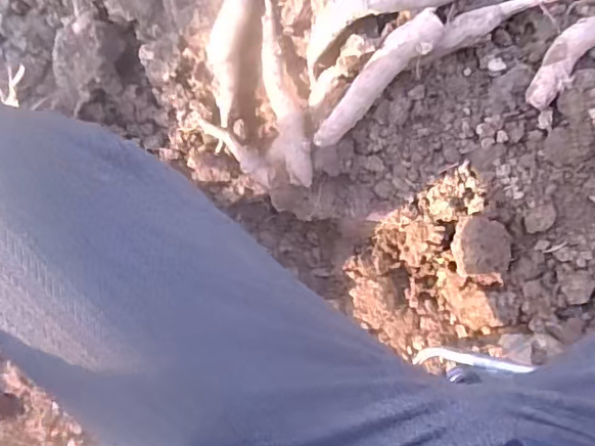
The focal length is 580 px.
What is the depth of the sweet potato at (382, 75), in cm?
63.7
